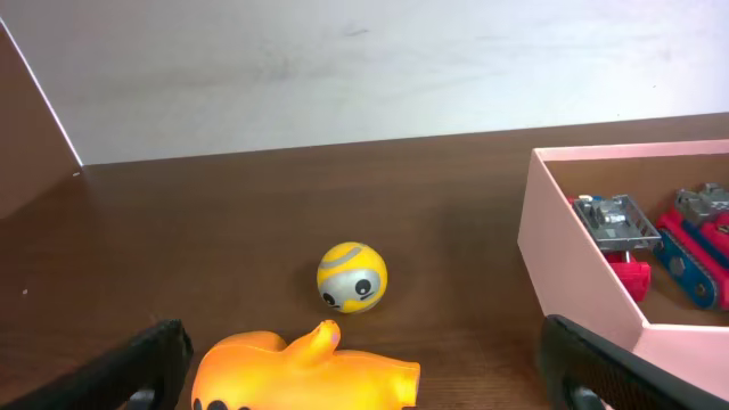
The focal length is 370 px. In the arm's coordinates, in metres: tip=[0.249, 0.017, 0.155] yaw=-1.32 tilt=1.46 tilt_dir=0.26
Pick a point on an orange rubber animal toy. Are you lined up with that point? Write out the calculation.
Orange rubber animal toy: pixel (303, 370)
Spot straight below the gripper: below the picture
Error right in the picture ≈ -0.043 m
Error up in the picture ≈ 0.062 m
Picture right, in the arm's axes = (cos(yaw), sin(yaw)) = (cos(-1.32), sin(-1.32)) = (0.248, -0.969)
Picture up, in the arm's axes = (-sin(yaw), cos(yaw)) = (0.969, 0.248)
Move = error right * picture right + error up * picture up = -0.043 * (0.248, -0.969) + 0.062 * (0.969, 0.248) = (0.049, 0.057) m
Goal = tip + move = (0.249, 0.017) + (0.049, 0.057) = (0.298, 0.074) m
Length of the move = sqrt(0.049^2 + 0.057^2) = 0.075 m
Lined up (within 0.02 m)? 0.075 >= 0.02, so no
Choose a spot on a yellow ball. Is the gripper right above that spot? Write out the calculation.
Yellow ball: pixel (352, 277)
Spot straight below the gripper: below the picture
Error right in the picture ≈ -0.021 m
Error up in the picture ≈ 0.156 m
Picture right, in the arm's axes = (cos(yaw), sin(yaw)) = (cos(-1.32), sin(-1.32)) = (0.248, -0.969)
Picture up, in the arm's axes = (-sin(yaw), cos(yaw)) = (0.969, 0.248)
Move = error right * picture right + error up * picture up = -0.021 * (0.248, -0.969) + 0.156 * (0.969, 0.248) = (0.146, 0.059) m
Goal = tip + move = (0.249, 0.017) + (0.146, 0.059) = (0.395, 0.076) m
Length of the move = sqrt(0.146^2 + 0.059^2) = 0.157 m
Lined up (within 0.02 m)? 0.157 >= 0.02, so no
